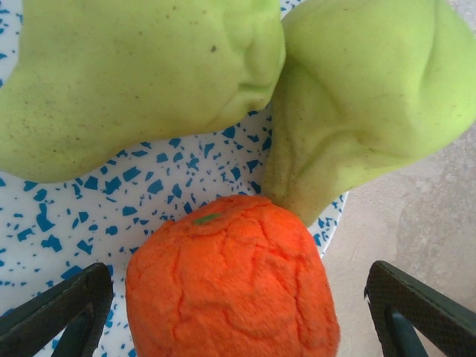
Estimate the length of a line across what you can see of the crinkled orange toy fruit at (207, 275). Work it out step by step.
Real size ≈ 5.3 cm
Edge pixels: (126, 275), (326, 275)
Size in the image = 326 - 126 = 200 px
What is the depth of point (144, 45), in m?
0.050
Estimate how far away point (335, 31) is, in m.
0.078
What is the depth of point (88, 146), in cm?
6.9
